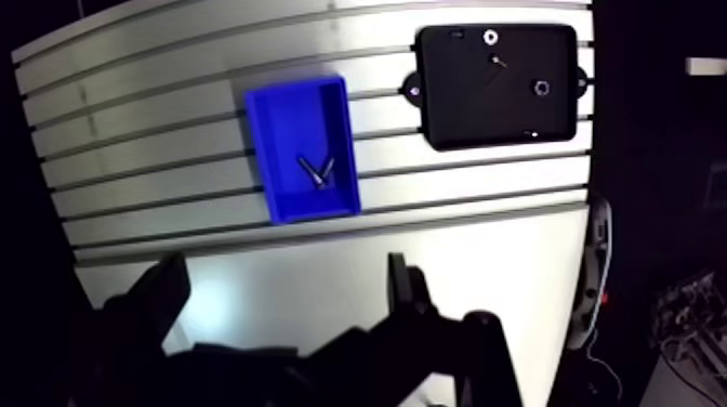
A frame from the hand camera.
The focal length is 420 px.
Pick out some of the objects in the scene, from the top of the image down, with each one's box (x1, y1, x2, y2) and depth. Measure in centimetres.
black plastic tray: [415, 25, 579, 149], 46.5 cm
small metal screw: [483, 29, 499, 45], 43.9 cm
blue plastic bin: [246, 77, 361, 224], 47.8 cm
small metal screw: [533, 80, 551, 97], 46.1 cm

